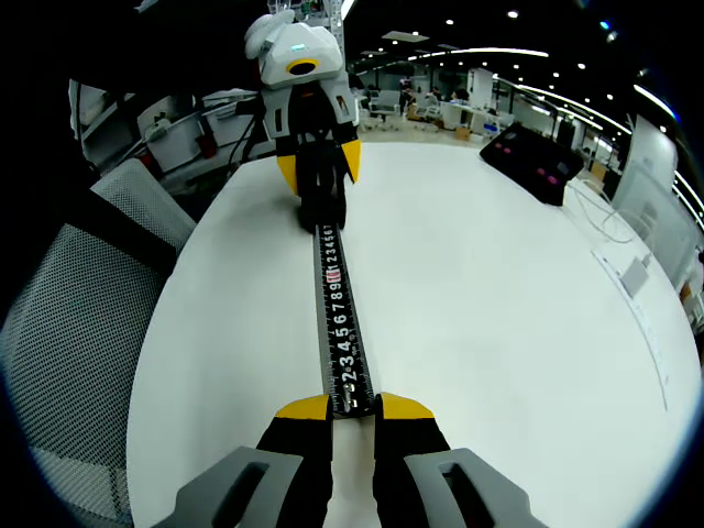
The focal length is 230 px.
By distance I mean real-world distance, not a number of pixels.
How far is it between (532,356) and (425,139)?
11.644 feet

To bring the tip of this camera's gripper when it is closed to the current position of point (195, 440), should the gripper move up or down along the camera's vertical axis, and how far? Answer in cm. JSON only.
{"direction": "down", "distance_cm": 4.4}

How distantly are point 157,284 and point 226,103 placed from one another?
1224 mm

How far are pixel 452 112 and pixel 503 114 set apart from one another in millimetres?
1180

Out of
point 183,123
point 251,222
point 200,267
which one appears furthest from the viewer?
point 183,123

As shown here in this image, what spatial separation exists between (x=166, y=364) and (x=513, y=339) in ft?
0.896

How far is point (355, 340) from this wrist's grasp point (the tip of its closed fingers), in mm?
30

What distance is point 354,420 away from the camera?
0.114 meters

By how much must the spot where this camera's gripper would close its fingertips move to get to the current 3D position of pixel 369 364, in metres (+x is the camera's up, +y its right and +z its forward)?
(0.009, 0.005, 0.013)

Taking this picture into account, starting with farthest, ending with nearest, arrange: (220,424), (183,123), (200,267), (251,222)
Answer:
1. (183,123)
2. (251,222)
3. (200,267)
4. (220,424)

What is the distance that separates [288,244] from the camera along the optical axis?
228 mm

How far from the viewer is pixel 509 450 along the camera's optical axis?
3.50 inches

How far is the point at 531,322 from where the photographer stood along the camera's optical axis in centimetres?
14.7

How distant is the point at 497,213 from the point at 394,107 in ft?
14.413

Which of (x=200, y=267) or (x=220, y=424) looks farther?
(x=200, y=267)

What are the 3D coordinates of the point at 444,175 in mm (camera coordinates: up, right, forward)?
(170, 145, 329)

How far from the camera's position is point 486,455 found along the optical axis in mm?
90

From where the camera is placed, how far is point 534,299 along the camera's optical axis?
162 mm

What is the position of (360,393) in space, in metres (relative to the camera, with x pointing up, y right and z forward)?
(-0.060, 0.003, 0.115)

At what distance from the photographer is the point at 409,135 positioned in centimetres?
295.7

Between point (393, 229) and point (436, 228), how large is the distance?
0.046 meters

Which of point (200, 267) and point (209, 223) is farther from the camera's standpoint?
point (209, 223)

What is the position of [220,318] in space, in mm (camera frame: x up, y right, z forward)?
(-31, -111, 169)

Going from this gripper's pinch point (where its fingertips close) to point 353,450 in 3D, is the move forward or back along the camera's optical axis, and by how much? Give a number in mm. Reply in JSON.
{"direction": "back", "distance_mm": 23}

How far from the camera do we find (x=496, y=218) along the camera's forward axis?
243 millimetres

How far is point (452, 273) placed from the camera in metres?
0.187

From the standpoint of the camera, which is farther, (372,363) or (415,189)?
(415,189)
